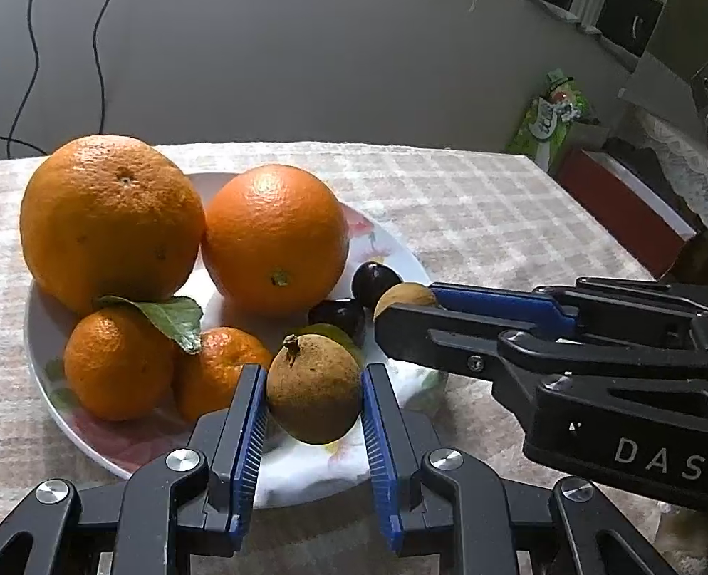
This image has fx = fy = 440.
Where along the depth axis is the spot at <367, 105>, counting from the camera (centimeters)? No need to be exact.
67 cm
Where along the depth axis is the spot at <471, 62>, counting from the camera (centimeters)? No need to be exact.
69 cm
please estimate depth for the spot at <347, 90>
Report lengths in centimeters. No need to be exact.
63 cm
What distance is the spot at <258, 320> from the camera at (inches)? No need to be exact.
7 in
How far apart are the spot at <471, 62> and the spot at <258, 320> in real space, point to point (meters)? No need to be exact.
0.69 m
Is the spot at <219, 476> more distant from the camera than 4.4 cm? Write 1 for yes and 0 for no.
1
